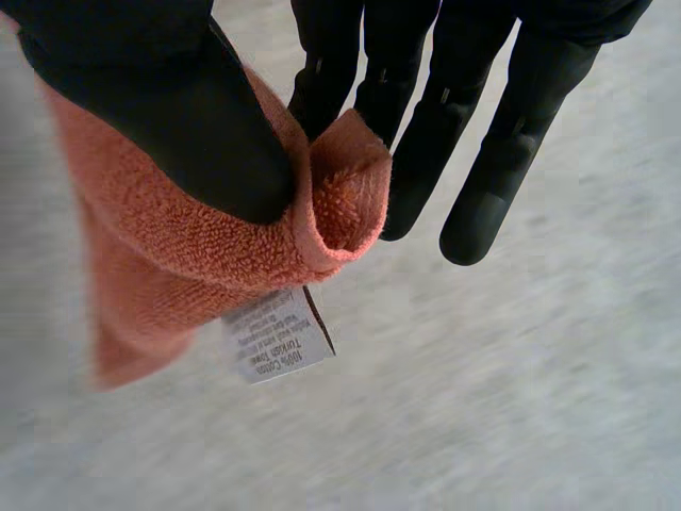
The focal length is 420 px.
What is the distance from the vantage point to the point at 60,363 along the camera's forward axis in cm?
48.0

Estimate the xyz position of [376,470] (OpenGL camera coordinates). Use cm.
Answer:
(5.4, -30.1, -57.7)

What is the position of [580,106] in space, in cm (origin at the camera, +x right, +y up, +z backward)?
(40.8, 24.3, -69.6)

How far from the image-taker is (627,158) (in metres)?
0.719

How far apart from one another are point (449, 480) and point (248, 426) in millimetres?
307

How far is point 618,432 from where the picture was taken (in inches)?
27.23

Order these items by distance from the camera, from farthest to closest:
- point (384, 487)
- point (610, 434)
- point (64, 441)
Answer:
point (610, 434), point (384, 487), point (64, 441)

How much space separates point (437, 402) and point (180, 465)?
0.354 meters

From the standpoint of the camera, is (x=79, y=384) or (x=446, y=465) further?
(x=446, y=465)

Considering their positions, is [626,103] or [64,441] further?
[626,103]

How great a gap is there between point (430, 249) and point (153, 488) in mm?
472

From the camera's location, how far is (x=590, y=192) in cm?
69.5

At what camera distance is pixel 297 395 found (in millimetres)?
552

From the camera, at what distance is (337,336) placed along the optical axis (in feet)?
1.868

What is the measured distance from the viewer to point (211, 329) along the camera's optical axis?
525 millimetres

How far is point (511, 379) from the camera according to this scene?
2.100ft

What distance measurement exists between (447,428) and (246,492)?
29.1 cm
